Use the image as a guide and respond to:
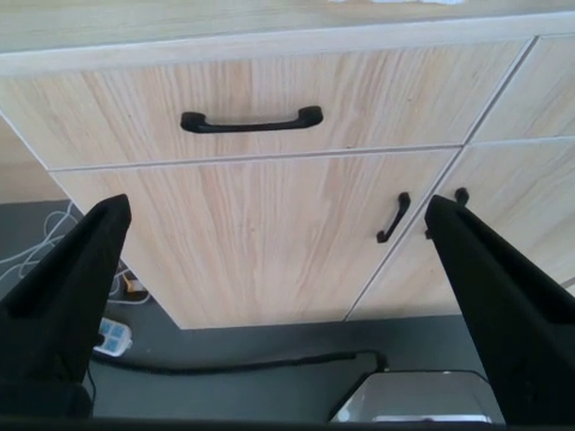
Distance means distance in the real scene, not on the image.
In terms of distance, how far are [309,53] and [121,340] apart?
3.083 feet

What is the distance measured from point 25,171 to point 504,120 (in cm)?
115.1

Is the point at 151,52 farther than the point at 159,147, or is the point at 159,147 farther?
the point at 159,147

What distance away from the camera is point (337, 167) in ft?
1.50

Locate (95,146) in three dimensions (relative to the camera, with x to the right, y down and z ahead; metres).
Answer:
(-0.191, -0.068, 0.386)

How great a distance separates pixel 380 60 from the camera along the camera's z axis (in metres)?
0.34

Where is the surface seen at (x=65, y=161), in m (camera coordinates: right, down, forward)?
(-0.229, -0.056, 0.399)

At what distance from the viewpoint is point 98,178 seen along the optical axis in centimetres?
43.1

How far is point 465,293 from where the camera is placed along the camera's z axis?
0.384 ft

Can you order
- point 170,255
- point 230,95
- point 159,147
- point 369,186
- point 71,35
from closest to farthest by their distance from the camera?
point 71,35 < point 230,95 < point 159,147 < point 369,186 < point 170,255

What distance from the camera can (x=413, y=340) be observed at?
3.554 feet

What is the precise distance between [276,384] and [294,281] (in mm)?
380

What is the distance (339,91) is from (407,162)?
0.14m

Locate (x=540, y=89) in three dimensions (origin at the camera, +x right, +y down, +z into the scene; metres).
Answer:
(0.227, -0.114, 0.387)

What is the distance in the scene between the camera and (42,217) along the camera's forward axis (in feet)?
3.82

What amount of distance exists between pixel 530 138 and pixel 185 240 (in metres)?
0.44

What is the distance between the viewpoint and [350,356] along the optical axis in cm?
104.3

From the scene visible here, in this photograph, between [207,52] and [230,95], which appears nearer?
[207,52]

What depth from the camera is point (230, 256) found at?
640mm

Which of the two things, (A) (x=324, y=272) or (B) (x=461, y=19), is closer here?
(B) (x=461, y=19)

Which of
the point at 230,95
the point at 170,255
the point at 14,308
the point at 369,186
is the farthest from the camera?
the point at 170,255

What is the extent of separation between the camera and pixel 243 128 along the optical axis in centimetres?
36.4

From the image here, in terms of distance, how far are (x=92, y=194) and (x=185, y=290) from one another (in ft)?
1.14
